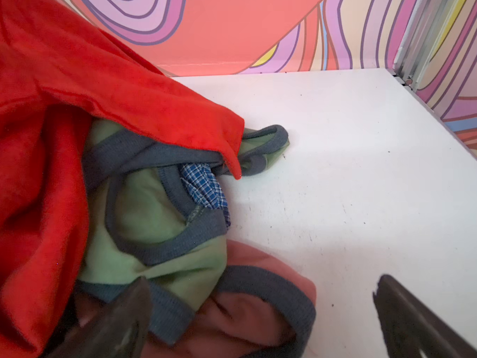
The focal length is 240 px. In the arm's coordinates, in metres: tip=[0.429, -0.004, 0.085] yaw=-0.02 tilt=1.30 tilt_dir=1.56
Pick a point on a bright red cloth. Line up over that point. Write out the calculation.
Bright red cloth: pixel (30, 68)
Where the gripper would land: (258, 328)
Gap right in the picture ~ -0.094 m
Gap up in the picture ~ 0.059 m
Picture right, in the arm's axes = (cos(yaw), sin(yaw)) = (cos(-0.02), sin(-0.02)) = (1.000, -0.020)
Picture up, in the arm's axes = (-sin(yaw), cos(yaw)) = (0.020, 1.000)
Move = gap right * picture right + gap up * picture up = -0.094 * (1.000, -0.020) + 0.059 * (0.020, 1.000) = (-0.093, 0.061) m
Target = tip + move = (0.429, -0.004) + (-0.093, 0.061) = (0.336, 0.057) m
Distance to move = sqrt((-0.093)**2 + 0.061**2) = 0.111 m
Lined up before the move (within 0.02 m)? 0.111 >= 0.02, so no
